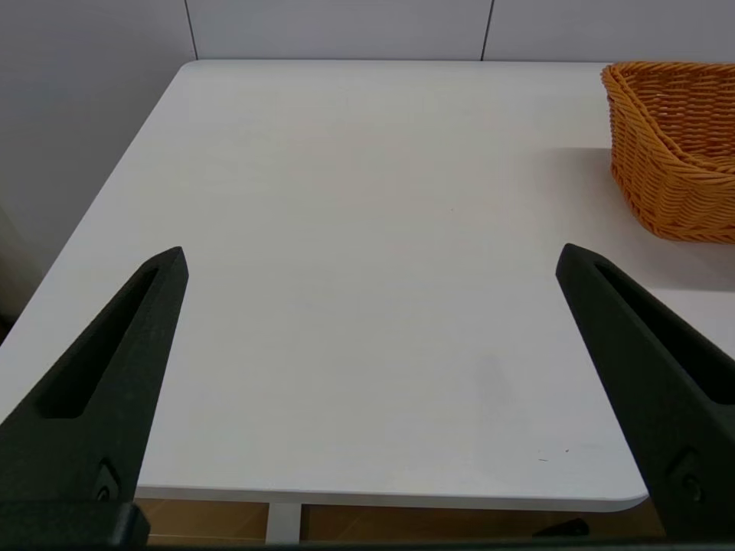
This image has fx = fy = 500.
closest to cam between the point at column 4, row 352 and the point at column 613, row 327?
Answer:
point at column 613, row 327
Let me know the depth of the point at column 42, row 311. Give it in centimeters.
Answer:
33.9
Estimate depth: the point at column 474, row 303. Give it in centimeters.
Answer:
36.5
